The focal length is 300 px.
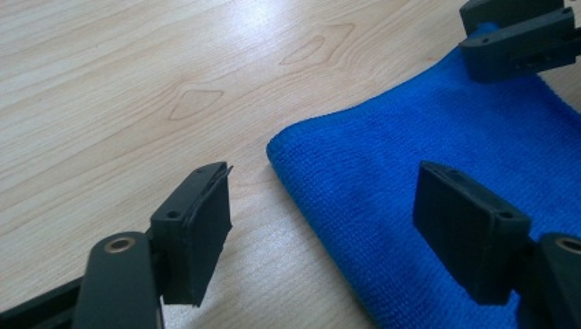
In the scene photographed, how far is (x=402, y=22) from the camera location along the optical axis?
19.8 cm

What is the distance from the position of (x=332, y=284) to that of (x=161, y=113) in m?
0.115

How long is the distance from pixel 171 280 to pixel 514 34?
163 mm

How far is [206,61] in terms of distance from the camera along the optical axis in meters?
0.168

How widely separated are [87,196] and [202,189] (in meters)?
0.083

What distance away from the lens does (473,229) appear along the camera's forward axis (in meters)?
0.071

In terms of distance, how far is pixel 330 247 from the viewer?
0.382 feet

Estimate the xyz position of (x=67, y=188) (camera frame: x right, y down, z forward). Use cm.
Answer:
(-9.7, 1.0, 12.8)

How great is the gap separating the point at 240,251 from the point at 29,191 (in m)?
0.094

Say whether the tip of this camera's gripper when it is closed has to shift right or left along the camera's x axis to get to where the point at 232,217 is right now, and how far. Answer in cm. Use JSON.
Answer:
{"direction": "left", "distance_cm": 3.5}

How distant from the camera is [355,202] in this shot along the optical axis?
12.1cm

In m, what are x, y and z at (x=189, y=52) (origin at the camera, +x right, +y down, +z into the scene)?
(-0.058, -0.064, 0.170)

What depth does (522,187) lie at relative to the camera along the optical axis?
14.1cm

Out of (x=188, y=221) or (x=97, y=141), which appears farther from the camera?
(x=97, y=141)

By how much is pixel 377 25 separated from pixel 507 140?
0.105 m

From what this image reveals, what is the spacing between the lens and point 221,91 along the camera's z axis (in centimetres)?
15.9

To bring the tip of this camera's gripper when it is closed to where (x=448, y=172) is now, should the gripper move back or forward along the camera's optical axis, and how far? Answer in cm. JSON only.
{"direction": "back", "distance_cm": 3.0}

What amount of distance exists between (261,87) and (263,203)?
67mm

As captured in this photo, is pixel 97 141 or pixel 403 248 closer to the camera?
pixel 403 248

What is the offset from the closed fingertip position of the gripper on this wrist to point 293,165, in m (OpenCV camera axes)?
(-0.008, -0.007, 0.007)

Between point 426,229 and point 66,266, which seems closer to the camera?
point 426,229

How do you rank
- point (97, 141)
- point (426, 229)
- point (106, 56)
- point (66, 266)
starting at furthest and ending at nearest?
point (106, 56)
point (97, 141)
point (66, 266)
point (426, 229)

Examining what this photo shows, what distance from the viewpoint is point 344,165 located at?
0.112 meters

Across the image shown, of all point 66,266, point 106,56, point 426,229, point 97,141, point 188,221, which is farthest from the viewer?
point 106,56

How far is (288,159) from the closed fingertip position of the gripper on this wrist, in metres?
0.015

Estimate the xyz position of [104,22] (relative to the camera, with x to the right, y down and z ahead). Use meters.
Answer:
(-0.111, -0.085, 0.176)

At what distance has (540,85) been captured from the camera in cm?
15.9
